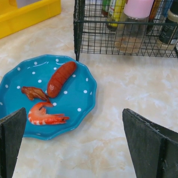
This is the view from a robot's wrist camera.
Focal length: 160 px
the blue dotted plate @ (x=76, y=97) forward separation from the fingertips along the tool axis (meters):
0.114
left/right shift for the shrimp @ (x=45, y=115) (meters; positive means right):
-0.054
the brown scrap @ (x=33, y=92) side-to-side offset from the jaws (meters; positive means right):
-0.081
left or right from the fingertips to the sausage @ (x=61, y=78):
left
